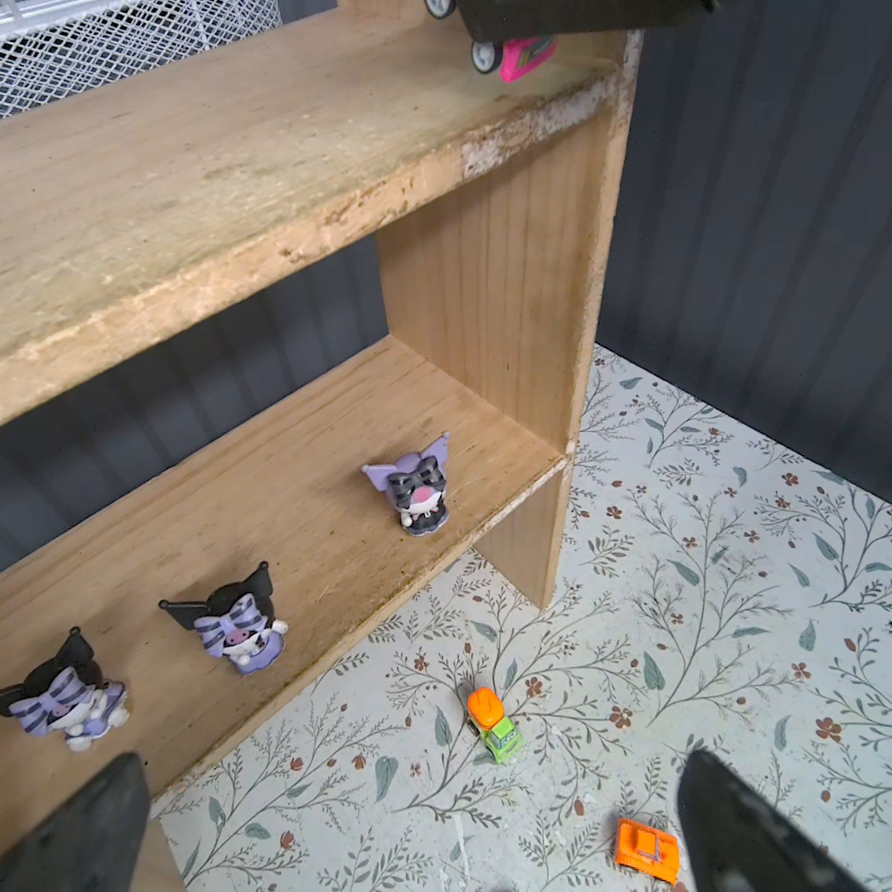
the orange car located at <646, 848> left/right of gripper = right
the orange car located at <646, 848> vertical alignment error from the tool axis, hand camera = down by 0.303 m
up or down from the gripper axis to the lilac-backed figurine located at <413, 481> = down
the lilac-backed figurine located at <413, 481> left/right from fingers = right by 0.004 m
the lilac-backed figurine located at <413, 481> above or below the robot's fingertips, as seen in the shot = above
